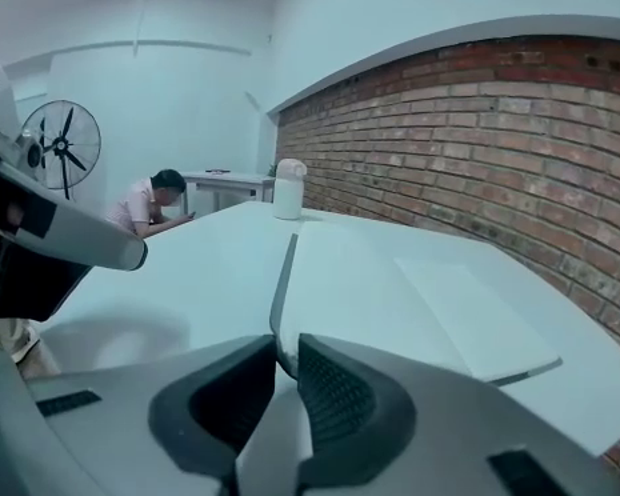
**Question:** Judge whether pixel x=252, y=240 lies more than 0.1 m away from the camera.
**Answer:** Yep.

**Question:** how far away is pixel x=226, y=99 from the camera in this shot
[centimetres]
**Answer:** 166.8 cm or so.

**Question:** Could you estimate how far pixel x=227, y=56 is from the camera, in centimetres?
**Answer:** I'd estimate 148.0 cm.

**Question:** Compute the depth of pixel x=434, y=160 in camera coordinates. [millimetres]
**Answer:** Pixel x=434, y=160 sits about 682 mm away.

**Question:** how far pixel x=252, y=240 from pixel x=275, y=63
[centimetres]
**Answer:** I'd say 226.5 cm.

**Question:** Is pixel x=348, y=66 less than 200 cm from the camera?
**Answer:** Yep.

